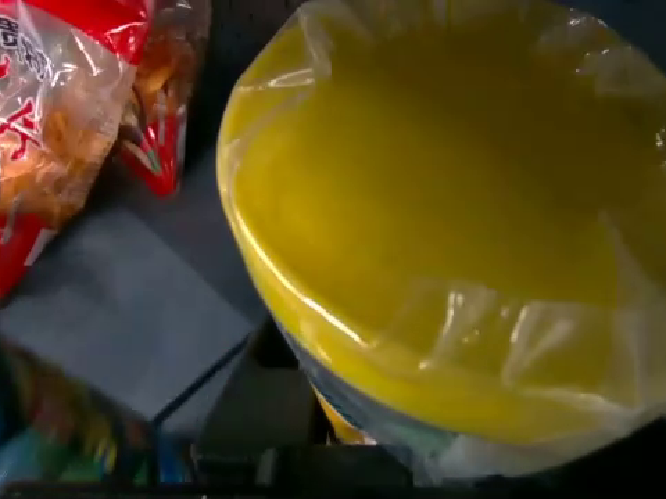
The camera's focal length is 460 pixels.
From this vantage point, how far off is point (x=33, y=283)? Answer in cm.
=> 37.4cm
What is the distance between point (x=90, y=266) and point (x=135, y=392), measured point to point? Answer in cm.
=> 11.9cm
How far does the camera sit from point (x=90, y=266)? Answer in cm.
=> 37.7cm
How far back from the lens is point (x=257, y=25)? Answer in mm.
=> 382mm
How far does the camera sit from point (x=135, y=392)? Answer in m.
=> 0.312m
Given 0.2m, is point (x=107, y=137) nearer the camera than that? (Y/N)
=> N
